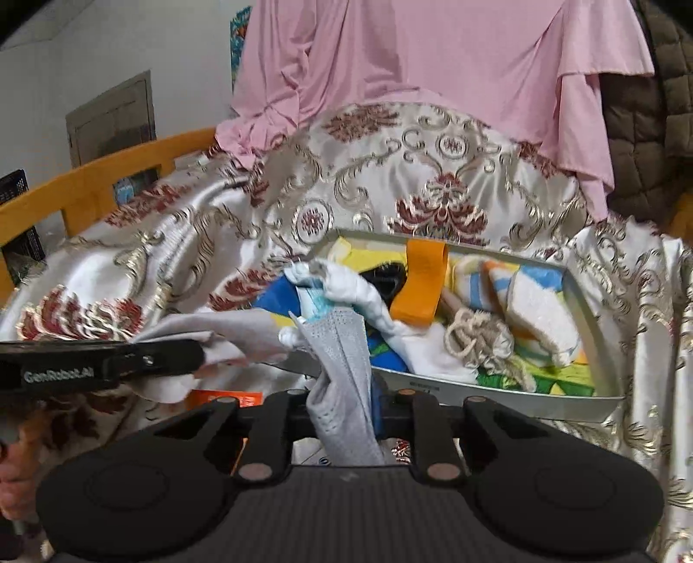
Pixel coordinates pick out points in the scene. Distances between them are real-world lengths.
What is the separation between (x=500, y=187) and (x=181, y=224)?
491 mm

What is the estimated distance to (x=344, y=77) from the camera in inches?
32.60

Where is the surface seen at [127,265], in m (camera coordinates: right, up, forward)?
(-0.245, 0.039, 0.290)

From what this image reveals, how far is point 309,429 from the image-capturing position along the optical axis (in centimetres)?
9.3

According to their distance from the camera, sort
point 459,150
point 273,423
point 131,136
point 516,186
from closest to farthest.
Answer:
point 273,423 < point 516,186 < point 459,150 < point 131,136

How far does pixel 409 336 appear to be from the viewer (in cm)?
30.3

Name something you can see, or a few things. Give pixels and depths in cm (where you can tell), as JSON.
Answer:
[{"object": "grey face mask", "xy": [342, 347]}, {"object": "pink sheet", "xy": [432, 65], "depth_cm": 72.2}, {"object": "grey metal tray", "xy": [497, 396]}, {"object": "wooden rail", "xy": [108, 173], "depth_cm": 44.9}, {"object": "orange packet", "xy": [249, 398]}, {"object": "striped sock", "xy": [500, 280], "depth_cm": 29.2}]

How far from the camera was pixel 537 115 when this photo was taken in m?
0.681

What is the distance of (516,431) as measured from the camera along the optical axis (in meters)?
0.072

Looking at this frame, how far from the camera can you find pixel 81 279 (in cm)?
24.8

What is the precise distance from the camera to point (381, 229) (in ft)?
1.630

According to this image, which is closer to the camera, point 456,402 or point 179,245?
point 456,402

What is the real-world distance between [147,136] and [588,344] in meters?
1.756

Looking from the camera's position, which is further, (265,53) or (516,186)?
(265,53)

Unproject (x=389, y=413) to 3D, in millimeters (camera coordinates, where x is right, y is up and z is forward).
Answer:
(12, -35, 94)

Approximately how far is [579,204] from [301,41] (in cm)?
97.0

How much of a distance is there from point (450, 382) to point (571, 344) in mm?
145

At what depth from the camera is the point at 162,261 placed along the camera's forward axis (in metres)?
0.317
